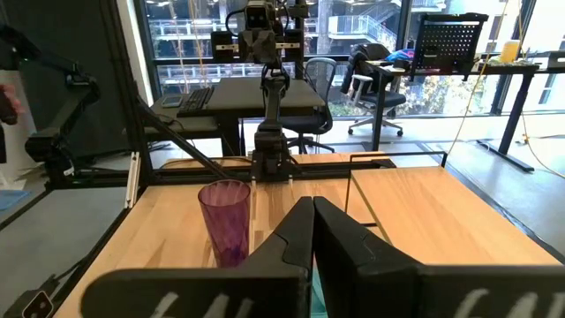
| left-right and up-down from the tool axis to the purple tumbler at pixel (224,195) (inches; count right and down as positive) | (-5.0, 7.4) |
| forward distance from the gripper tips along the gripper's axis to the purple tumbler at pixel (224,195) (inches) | 14.4 |
